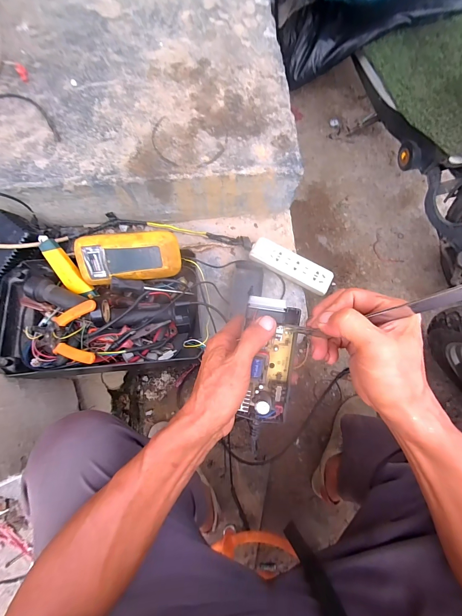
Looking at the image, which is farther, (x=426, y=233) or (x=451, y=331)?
(x=426, y=233)

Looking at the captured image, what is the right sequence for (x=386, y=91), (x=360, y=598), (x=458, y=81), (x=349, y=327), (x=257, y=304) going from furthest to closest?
(x=386, y=91)
(x=458, y=81)
(x=360, y=598)
(x=257, y=304)
(x=349, y=327)

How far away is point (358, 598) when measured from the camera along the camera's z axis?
0.343 metres

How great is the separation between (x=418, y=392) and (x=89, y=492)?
0.345 m

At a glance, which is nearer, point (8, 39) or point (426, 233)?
point (8, 39)

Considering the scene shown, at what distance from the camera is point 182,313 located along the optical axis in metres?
0.503

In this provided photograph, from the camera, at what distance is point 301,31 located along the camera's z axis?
0.862 meters

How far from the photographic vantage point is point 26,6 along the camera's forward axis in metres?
0.642

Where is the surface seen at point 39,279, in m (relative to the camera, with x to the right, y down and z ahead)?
(-0.345, -0.050, 0.492)

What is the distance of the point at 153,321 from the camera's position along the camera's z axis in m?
0.491

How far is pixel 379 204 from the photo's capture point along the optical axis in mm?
949

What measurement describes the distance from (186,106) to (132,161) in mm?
171

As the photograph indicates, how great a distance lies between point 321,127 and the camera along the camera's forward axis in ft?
3.456

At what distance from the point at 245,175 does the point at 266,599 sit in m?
0.669

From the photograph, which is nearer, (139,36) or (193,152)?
(193,152)

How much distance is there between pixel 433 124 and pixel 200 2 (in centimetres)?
63.9

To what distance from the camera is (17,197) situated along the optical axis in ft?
1.710

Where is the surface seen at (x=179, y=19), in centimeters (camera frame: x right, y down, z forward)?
(-12.1, -67.6, 64.0)

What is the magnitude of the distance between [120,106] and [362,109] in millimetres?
986

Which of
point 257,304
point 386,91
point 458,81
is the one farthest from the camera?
point 386,91

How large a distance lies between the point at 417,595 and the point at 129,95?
91.7 cm

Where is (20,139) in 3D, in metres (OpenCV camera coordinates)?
(-0.413, -0.330, 0.536)

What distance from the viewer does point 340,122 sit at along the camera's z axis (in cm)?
105.4
